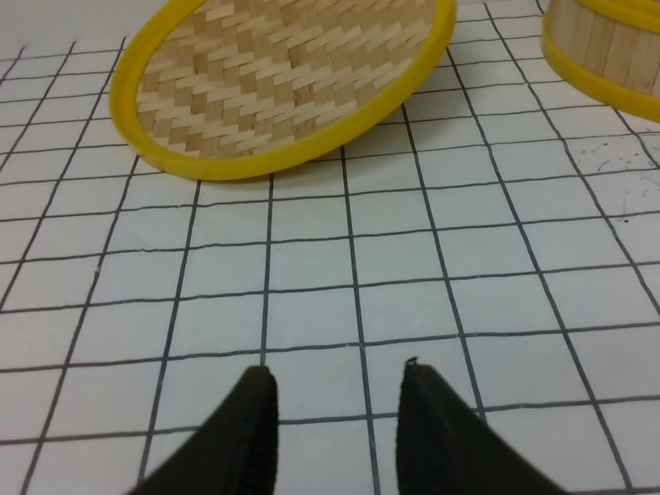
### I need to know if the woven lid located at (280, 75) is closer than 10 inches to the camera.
no

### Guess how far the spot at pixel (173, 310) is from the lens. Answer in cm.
Maybe 32.7 centimeters.

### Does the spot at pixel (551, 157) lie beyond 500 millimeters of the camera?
no

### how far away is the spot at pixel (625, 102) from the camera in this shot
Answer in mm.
Estimated at 434 millimeters.

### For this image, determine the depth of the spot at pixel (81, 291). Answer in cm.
Around 34.2 centimeters.

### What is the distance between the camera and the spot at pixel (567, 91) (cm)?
Its depth is about 46.4 centimeters.

